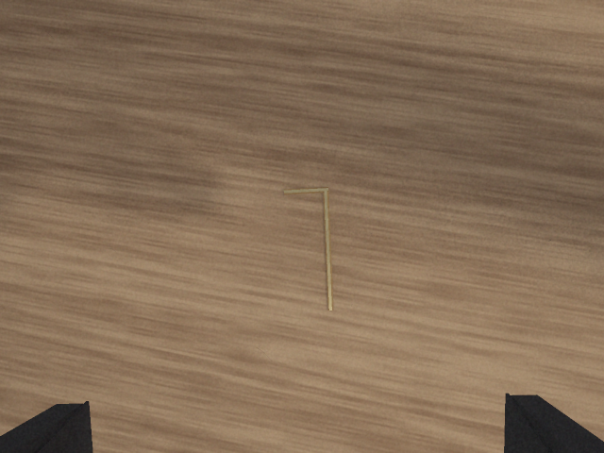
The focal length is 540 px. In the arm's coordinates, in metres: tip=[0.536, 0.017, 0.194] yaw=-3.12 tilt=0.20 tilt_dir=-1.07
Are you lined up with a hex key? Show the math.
Hex key: pixel (327, 235)
Going straight down, the gripper lands at: (351, 317)
Error right in the picture ≈ -0.015 m
Error up in the picture ≈ 0.056 m
Picture right, in the arm's axes = (cos(yaw), sin(yaw)) = (cos(-3.12), sin(-3.12)) = (-1.000, -0.022)
Picture up, in the arm's axes = (-sin(yaw), cos(yaw)) = (0.022, -1.000)
Move = error right × picture right + error up × picture up = -0.015 × (-1.000, -0.022) + 0.056 × (0.022, -1.000) = (0.016, -0.056) m
Target = tip + move = (0.536, 0.017) + (0.016, -0.056) = (0.552, -0.039) m
Distance to move = √(0.016² + (-0.056)²) = 0.058 m
Lined up (within 0.02 m)? 0.058 ≥ 0.02, so no
